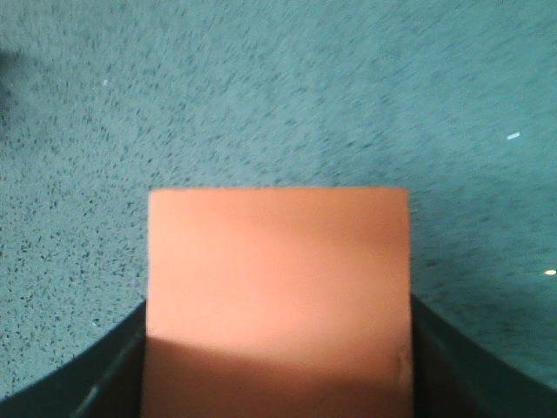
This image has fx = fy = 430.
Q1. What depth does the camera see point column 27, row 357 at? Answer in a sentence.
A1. I'd estimate 23.1 centimetres.

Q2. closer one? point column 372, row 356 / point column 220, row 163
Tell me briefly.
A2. Point column 372, row 356, it seems.

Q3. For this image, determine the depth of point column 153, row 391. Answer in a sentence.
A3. It's 6.8 centimetres away.

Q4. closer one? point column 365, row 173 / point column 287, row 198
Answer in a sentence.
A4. That's point column 287, row 198.

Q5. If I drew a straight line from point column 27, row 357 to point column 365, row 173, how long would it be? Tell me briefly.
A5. Around 20.9 centimetres, point to point.

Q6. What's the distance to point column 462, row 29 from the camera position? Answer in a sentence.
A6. I'd estimate 26.5 centimetres.

